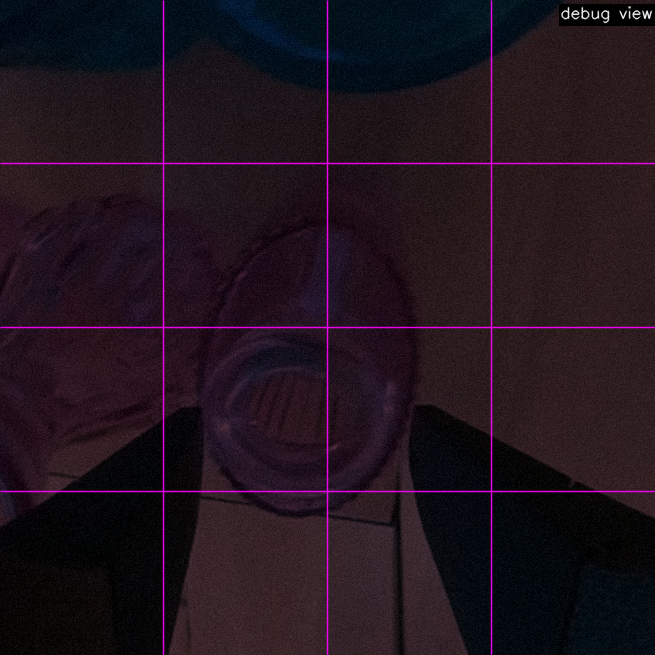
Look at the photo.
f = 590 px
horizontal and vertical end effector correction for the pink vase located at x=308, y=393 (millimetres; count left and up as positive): 1, 8
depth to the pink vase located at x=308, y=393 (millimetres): 108
